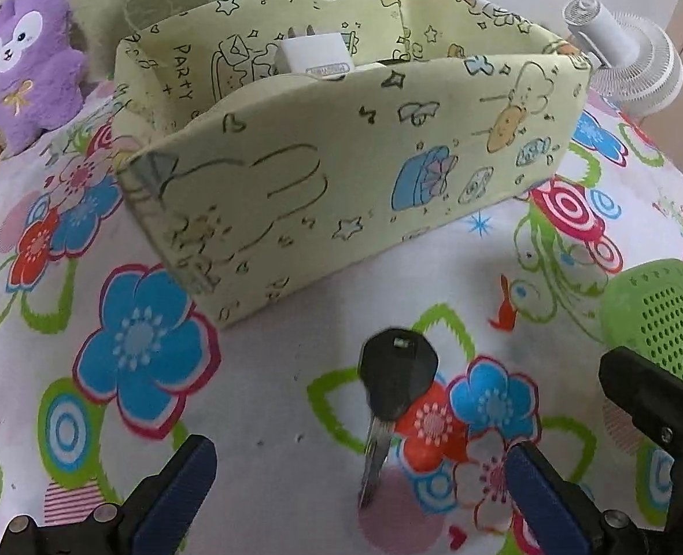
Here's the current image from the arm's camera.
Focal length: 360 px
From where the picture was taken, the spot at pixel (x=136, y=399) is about 13.7 centimeters away.
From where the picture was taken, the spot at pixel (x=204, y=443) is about 9.7 centimeters away.
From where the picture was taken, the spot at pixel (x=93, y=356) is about 14.8 centimeters away.
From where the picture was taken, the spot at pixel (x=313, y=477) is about 12.1 centimeters away.
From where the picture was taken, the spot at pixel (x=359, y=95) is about 8.7 centimeters away.
